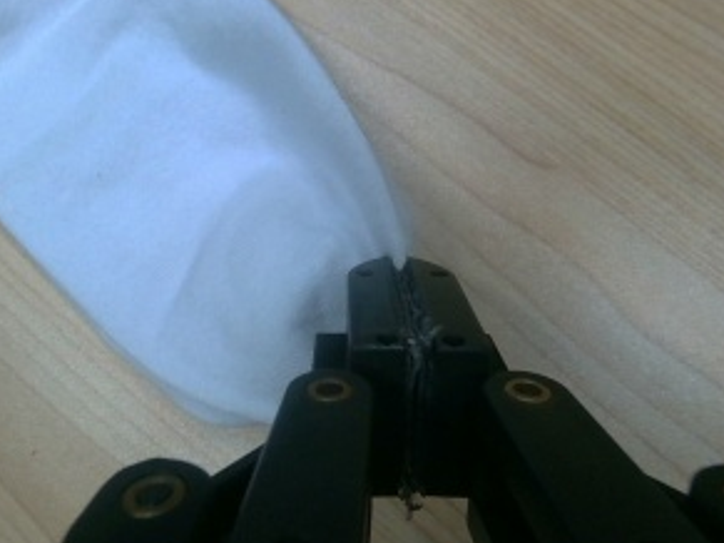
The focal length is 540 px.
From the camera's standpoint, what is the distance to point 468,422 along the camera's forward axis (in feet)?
0.254

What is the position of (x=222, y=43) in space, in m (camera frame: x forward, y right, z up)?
(0.119, -0.031, 0.050)

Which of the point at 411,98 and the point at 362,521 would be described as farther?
the point at 411,98

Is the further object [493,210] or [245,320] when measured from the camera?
[493,210]

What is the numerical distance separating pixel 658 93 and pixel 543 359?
73mm

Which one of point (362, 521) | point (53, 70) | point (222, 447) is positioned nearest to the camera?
point (362, 521)

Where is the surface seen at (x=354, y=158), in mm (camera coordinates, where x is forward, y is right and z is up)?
(113, -2, 23)

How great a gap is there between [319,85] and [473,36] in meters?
0.050

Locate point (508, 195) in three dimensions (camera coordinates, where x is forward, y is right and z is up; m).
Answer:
(0.133, 0.035, 0.018)

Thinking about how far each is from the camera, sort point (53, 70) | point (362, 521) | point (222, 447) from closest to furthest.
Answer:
point (362, 521) → point (222, 447) → point (53, 70)

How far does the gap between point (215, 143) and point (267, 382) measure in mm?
53

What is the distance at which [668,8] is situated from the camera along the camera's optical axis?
0.142 metres

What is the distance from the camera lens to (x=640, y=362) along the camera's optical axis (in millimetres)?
125

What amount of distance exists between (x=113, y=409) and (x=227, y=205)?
56 mm

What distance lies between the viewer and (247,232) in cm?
11.3

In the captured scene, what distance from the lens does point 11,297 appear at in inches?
5.08

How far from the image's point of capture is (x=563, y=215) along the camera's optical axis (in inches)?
5.18

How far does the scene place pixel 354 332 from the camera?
0.080 metres

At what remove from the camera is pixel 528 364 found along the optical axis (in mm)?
125

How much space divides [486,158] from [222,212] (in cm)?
6.5

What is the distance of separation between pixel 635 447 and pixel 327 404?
87mm

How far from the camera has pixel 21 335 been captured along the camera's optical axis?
0.127m

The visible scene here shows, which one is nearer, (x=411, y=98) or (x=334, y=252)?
(x=334, y=252)
